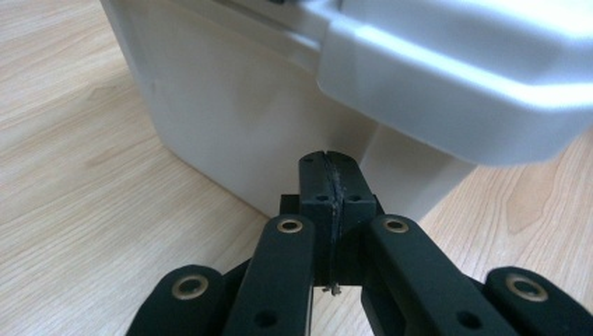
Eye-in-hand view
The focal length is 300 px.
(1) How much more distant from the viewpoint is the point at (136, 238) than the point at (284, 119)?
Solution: About 63 mm.
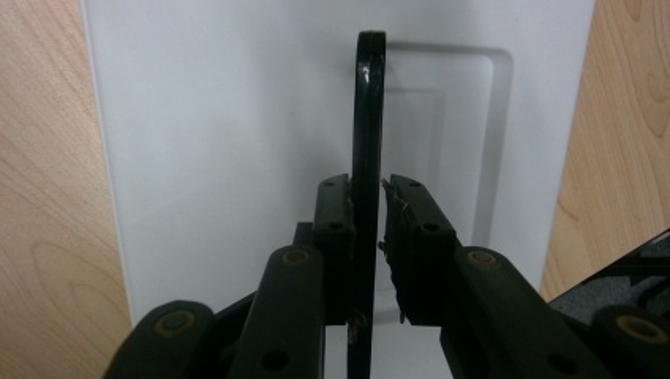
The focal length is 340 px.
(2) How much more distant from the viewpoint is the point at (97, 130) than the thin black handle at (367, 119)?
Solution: About 43 mm.
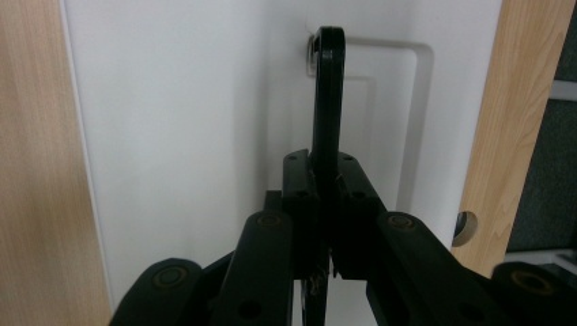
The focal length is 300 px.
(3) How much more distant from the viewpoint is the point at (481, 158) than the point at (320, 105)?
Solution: About 255 mm.
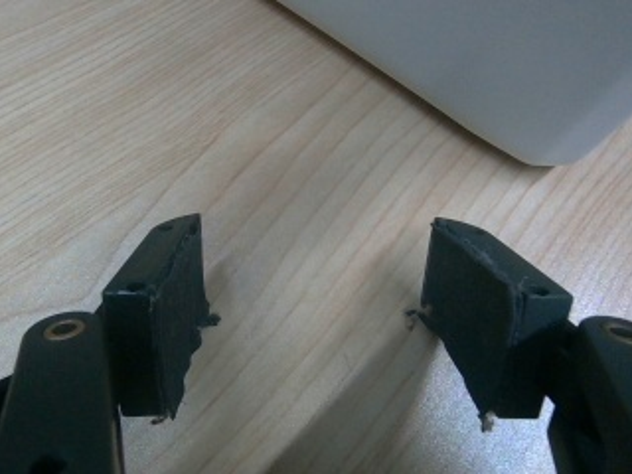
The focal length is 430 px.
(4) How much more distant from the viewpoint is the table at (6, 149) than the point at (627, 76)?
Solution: About 27 mm.
